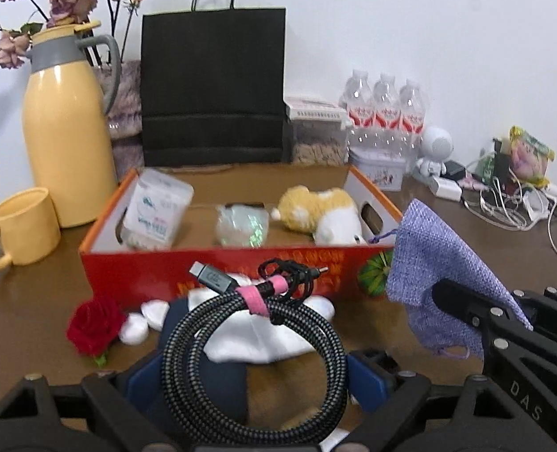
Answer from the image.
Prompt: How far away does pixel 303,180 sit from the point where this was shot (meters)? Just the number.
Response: 0.499

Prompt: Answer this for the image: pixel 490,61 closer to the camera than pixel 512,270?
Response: no

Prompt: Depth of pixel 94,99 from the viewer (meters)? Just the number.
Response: 0.402

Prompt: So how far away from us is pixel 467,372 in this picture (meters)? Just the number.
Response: 0.250

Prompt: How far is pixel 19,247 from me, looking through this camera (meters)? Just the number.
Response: 0.337

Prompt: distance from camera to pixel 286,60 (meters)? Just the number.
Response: 0.624

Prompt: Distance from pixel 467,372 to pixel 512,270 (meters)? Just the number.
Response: 0.257

